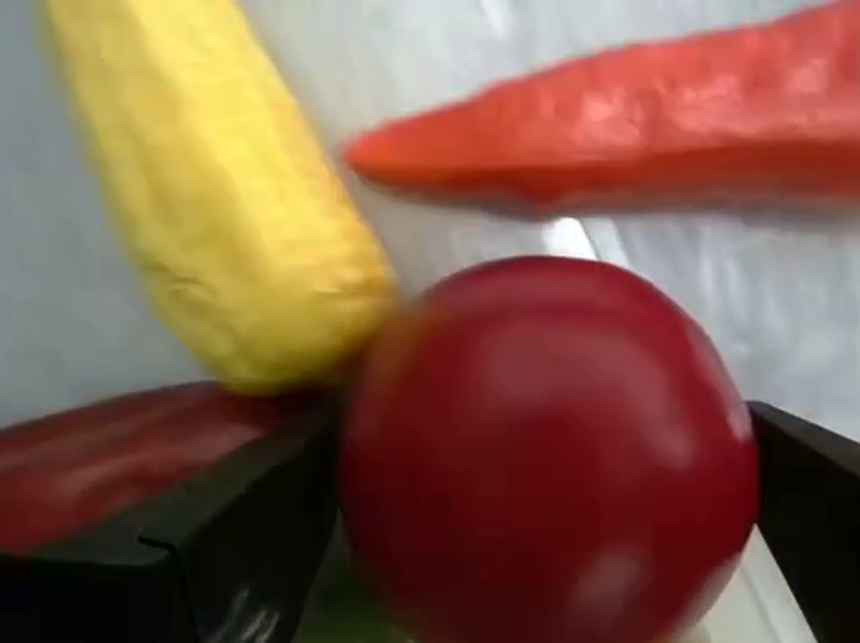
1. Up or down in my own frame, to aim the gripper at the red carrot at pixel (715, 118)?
up
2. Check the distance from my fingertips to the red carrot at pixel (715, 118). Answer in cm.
7.1 centimeters
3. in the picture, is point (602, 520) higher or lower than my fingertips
lower
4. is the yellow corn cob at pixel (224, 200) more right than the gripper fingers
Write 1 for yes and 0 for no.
0
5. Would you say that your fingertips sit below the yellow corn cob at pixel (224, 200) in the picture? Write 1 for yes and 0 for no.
1
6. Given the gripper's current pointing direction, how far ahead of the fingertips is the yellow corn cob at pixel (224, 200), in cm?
0.8 centimeters
